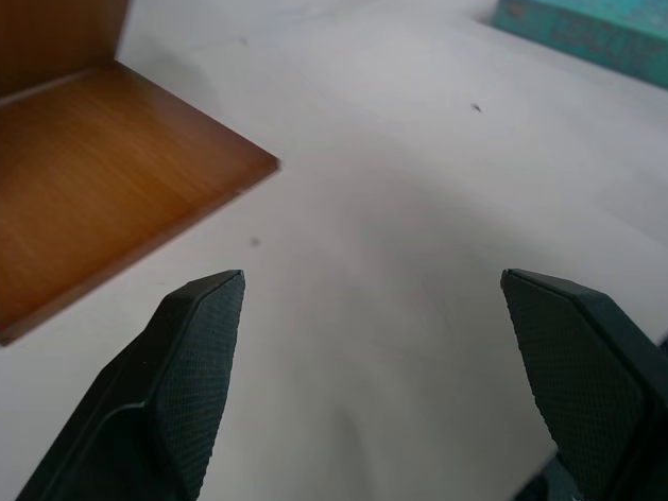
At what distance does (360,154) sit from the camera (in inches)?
10.14

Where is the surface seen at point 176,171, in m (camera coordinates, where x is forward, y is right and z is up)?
(0.236, -0.089, 0.045)

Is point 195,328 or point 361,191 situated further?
point 361,191

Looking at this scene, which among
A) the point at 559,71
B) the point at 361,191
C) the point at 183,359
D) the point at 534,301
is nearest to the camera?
the point at 183,359

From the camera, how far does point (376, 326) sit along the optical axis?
0.588 ft

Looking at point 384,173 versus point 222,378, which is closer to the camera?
point 222,378

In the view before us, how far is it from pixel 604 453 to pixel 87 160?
0.266m

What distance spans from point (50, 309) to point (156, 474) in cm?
15.3

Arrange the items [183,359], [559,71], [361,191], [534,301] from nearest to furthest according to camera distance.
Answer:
[183,359] → [534,301] → [361,191] → [559,71]

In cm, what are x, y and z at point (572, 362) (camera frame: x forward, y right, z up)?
(7.3, 4.2, -2.0)

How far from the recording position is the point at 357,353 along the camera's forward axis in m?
0.171

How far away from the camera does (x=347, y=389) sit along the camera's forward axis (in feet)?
0.530

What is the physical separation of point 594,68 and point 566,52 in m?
0.052

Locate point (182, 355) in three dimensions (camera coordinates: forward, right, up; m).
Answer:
(0.067, -0.024, -0.017)

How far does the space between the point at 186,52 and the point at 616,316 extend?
1.153 ft

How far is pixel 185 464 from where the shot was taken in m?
0.066

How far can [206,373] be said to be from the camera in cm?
7.5

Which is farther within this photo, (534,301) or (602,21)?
(602,21)

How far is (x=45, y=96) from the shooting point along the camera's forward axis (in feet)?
0.904

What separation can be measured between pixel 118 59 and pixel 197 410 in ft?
1.104

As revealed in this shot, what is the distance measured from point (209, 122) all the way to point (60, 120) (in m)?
0.093

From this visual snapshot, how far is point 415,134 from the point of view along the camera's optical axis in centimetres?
27.3

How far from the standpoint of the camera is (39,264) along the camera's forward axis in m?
0.193
